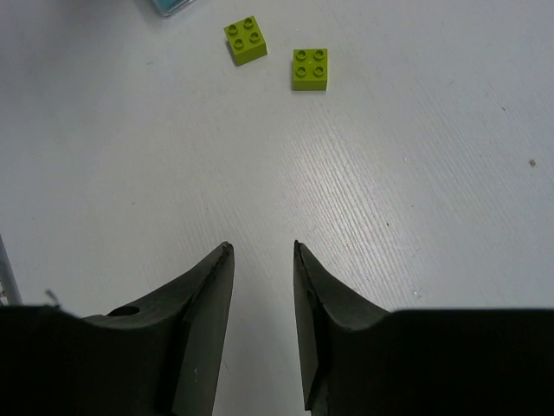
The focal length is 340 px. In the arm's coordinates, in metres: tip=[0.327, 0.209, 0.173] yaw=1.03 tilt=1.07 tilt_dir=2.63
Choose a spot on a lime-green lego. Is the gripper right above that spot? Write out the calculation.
Lime-green lego: pixel (245, 36)
Going straight down, the gripper lands at: (279, 264)
Error right in the picture ≈ -0.032 m
Error up in the picture ≈ 0.211 m
Picture right, in the arm's axes = (cos(yaw), sin(yaw)) = (cos(1.03), sin(1.03)) = (0.515, 0.857)
Picture up, in the arm's axes = (-sin(yaw), cos(yaw)) = (-0.857, 0.515)
Move = error right × picture right + error up × picture up = -0.032 × (0.515, 0.857) + 0.211 × (-0.857, 0.515) = (-0.197, 0.081) m
Target = tip + move = (0.327, 0.209) + (-0.197, 0.081) = (0.130, 0.290) m
Length of the move = √((-0.197)² + 0.081²) = 0.213 m
Lined up (within 0.02 m)? 0.213 ≥ 0.02, so no
